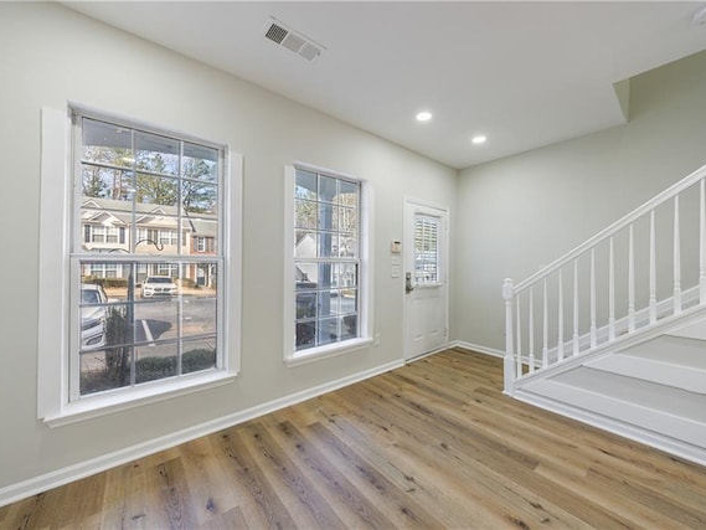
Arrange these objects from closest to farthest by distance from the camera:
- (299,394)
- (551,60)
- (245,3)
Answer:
(245,3) < (551,60) < (299,394)

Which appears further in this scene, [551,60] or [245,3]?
[551,60]

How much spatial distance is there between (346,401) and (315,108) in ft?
9.14

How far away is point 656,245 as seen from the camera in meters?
2.78

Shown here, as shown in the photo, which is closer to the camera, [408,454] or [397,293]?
[408,454]

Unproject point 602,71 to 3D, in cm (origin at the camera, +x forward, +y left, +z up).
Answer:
(215, -191, 147)

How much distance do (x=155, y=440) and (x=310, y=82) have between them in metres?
2.88

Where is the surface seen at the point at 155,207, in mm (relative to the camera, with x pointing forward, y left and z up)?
(2121, 1398, 406)

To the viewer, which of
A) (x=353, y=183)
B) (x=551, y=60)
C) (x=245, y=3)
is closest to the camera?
(x=245, y=3)

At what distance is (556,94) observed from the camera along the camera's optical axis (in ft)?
8.09

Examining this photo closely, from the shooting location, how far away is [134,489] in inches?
66.6

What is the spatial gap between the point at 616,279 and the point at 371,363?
2.81 meters

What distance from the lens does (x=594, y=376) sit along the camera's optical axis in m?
2.26

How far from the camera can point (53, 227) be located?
5.64ft

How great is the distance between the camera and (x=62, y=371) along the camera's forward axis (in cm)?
177

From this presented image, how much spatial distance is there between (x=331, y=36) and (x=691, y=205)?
350 cm

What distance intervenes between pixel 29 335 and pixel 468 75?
3.33m

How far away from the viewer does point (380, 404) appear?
266 centimetres

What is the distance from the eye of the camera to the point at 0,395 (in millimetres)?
1607

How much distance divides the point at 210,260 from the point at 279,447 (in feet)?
4.82

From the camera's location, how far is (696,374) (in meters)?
1.81

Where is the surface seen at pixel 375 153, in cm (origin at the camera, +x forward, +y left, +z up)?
(333, -27, 128)
